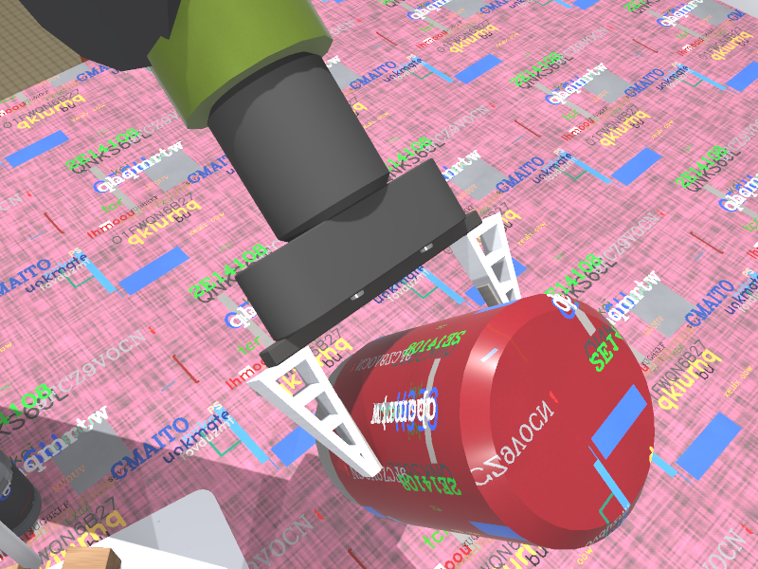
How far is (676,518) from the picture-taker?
0.57m

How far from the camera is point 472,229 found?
286 millimetres

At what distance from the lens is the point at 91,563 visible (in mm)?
511

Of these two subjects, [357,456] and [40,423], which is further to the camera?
[40,423]

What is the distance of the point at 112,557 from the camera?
0.52 meters

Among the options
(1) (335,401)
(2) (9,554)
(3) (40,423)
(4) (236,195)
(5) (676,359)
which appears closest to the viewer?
(1) (335,401)

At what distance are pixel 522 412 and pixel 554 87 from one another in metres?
0.74

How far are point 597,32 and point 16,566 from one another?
2.822ft

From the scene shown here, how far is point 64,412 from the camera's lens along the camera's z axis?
2.018ft

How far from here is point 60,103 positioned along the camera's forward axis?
0.85 m

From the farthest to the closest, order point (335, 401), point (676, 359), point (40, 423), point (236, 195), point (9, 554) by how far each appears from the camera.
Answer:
1. point (236, 195)
2. point (676, 359)
3. point (40, 423)
4. point (9, 554)
5. point (335, 401)

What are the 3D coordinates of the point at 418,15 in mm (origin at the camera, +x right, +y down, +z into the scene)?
(51, -350, 967)

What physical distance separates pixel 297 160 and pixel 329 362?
422 millimetres

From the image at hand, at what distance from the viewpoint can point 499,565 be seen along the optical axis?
0.54 meters

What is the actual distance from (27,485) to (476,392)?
45.6 centimetres

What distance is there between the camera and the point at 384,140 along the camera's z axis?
0.82 meters

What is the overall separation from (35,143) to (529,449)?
759mm

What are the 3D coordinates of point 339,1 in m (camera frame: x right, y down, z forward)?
(-0.052, -0.376, 0.985)

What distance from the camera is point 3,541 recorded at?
0.49 metres

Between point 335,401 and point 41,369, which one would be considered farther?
point 41,369

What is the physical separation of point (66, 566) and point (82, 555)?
0.039 feet

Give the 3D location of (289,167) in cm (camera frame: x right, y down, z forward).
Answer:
(-2.9, -3.8, 24.0)

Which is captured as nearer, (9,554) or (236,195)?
(9,554)
